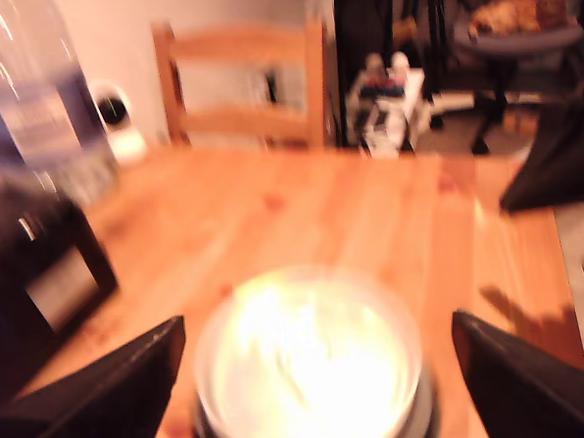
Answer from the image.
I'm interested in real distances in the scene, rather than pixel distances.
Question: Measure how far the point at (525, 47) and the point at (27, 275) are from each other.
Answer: 232.9 centimetres

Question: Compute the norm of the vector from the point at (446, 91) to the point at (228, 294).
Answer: 278.7 centimetres

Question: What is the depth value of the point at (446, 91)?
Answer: 287.8 centimetres

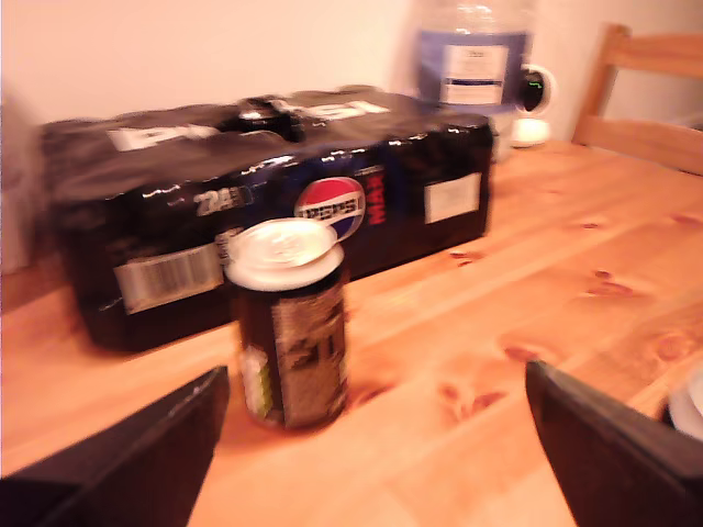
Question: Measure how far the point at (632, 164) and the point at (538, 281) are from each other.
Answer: 40.6 centimetres

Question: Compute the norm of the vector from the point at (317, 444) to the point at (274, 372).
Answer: 5.3 centimetres

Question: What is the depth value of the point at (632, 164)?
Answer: 73.2 centimetres

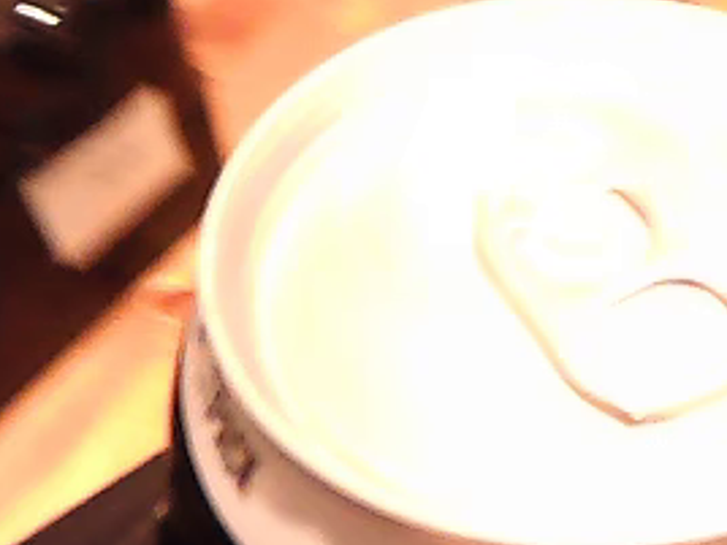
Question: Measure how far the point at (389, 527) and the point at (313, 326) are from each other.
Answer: 1.6 centimetres

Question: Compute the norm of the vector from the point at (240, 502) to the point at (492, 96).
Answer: 3.8 centimetres

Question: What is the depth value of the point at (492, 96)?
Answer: 10.0 centimetres

